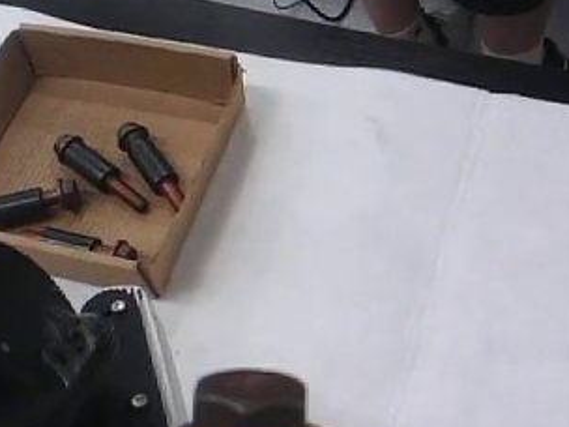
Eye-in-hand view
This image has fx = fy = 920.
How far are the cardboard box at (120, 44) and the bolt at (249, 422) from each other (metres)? Approximately 0.50 m.
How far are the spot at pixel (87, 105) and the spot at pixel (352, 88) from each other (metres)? Approximately 0.17 m.
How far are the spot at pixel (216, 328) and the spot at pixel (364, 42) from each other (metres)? Approximately 0.22 m.
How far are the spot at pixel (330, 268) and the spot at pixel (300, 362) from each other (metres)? Approximately 0.06 m.
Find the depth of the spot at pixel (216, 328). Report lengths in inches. Maybe 20 in.
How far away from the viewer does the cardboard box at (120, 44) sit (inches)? Close to 23 in.
